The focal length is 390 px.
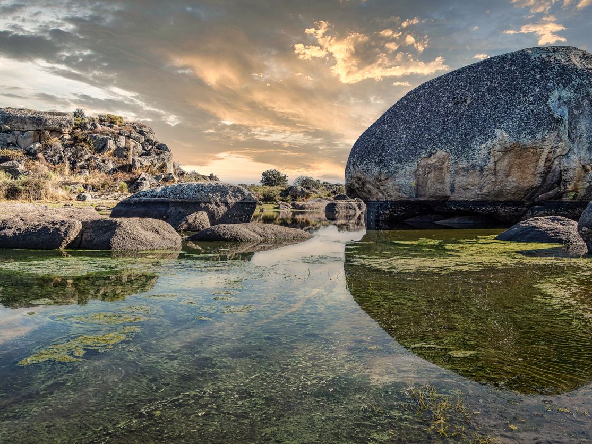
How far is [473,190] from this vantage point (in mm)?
9189

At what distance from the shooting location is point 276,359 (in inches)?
76.2

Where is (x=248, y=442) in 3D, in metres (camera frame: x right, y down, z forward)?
(-0.16, 0.73, 1.31)

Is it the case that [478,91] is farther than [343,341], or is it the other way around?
[478,91]

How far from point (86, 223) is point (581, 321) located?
6.42 metres

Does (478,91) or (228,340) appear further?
(478,91)

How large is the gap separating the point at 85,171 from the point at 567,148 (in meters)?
32.2

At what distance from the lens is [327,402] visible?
5.08ft

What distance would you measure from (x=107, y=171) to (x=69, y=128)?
697 cm

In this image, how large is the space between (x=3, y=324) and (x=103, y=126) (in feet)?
140

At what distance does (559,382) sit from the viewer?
67.4 inches

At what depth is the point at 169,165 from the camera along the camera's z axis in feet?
129

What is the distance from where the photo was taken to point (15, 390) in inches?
63.7

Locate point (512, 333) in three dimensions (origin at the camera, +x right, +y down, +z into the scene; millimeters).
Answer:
(1257, 650, 2279)

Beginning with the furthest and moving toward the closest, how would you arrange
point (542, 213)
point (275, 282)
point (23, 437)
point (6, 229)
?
point (542, 213) > point (6, 229) > point (275, 282) > point (23, 437)

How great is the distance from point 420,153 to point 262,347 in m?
8.26

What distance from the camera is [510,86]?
8.99 metres

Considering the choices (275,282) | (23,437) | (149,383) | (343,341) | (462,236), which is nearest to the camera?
(23,437)

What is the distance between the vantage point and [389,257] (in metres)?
5.19

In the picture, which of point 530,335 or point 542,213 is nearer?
point 530,335

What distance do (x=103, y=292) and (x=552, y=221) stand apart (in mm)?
7226

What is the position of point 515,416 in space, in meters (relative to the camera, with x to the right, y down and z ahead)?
(0.81, 0.72, 1.45)

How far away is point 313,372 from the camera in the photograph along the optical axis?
5.89 ft
